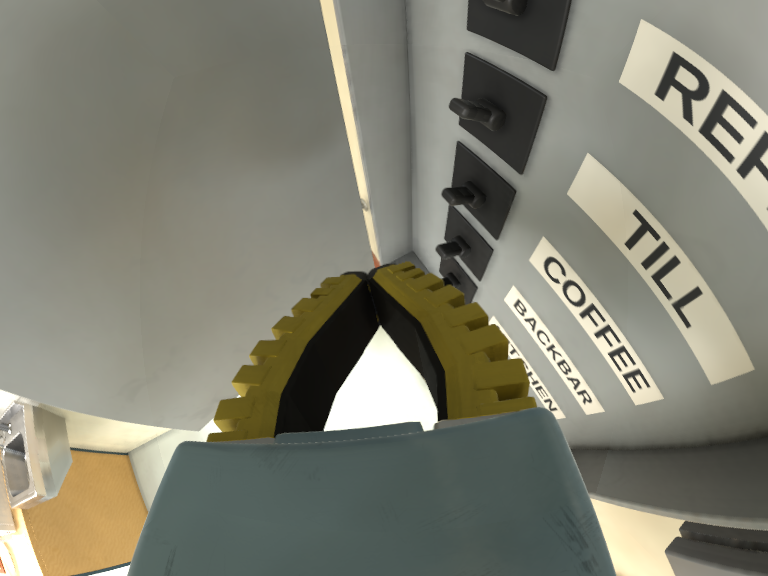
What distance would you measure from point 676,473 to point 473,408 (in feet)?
0.57

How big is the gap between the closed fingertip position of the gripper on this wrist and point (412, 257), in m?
0.29

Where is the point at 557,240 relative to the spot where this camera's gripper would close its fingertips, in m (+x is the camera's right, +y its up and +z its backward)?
(0.109, 0.033, -0.026)

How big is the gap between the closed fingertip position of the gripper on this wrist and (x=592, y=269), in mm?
124

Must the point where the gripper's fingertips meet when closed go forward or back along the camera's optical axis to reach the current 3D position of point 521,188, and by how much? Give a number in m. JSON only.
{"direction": "forward", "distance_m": 0.033}

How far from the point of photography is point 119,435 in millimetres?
1122

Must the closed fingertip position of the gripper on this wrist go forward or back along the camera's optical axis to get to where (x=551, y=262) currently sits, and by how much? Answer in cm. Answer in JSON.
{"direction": "forward", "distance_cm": 4.1}

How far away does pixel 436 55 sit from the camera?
6.42 inches

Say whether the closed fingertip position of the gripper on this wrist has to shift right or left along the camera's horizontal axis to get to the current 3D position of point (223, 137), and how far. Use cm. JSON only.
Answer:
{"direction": "left", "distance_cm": 9.0}

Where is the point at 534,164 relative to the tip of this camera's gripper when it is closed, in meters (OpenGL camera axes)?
(0.089, 0.074, -0.011)

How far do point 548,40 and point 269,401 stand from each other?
17.2 centimetres

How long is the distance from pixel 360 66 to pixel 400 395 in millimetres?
1436

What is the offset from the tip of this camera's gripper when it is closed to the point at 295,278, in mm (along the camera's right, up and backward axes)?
(-83, 14, -159)

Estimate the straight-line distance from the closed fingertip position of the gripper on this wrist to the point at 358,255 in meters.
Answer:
0.22

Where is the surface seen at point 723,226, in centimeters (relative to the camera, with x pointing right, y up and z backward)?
(12.7, 2.3, -6.4)

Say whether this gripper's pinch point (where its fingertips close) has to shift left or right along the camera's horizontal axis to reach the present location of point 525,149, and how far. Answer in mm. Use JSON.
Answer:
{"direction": "right", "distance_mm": 82}

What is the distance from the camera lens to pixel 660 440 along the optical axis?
0.433 ft

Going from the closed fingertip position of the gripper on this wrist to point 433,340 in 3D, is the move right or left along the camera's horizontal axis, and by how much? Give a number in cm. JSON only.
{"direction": "right", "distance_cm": 1.8}

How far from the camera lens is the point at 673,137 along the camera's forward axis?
7.0cm

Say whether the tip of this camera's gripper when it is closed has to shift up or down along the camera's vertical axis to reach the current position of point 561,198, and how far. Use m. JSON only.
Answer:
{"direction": "up", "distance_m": 0.054}
